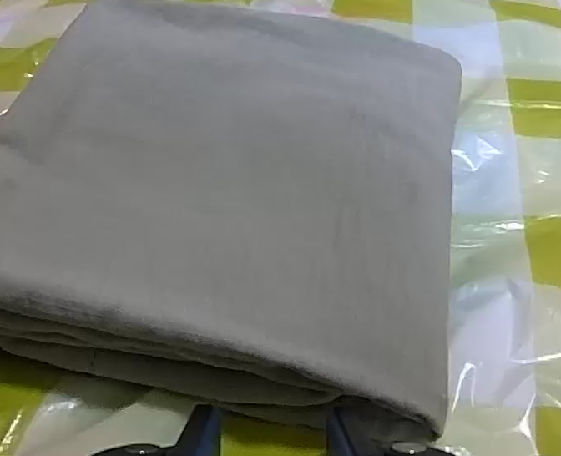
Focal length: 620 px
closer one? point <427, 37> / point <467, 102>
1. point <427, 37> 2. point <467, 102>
2.

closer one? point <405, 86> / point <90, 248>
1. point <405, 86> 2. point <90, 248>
2.

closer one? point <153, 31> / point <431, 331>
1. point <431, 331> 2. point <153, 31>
1.

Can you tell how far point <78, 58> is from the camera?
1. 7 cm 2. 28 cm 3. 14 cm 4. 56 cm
2.

